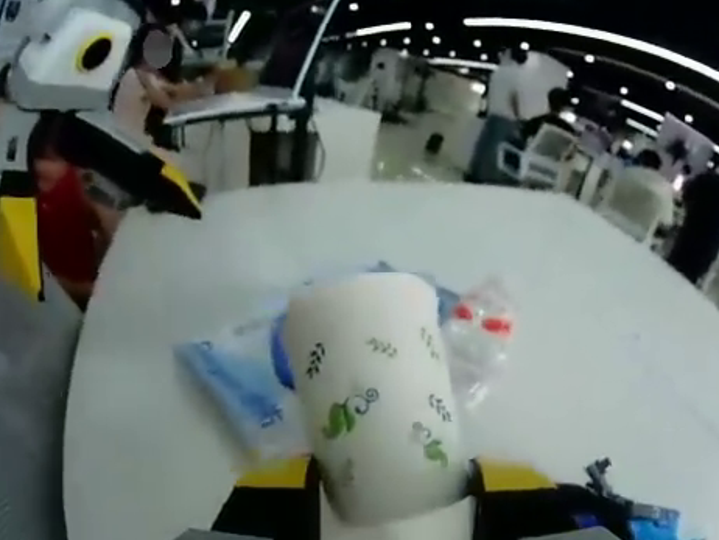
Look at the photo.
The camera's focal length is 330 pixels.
Query: Seen from the wrist camera, is moving the plastic packet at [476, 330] toward the paper cup a move to the right or to the left?
Result: left
Query: Is the measured width of the paper cup below 1.1 in?
Result: no
Query: So to get the plastic packet to the paper cup, are we moving it closer to the camera or farther from the camera?
Result: closer
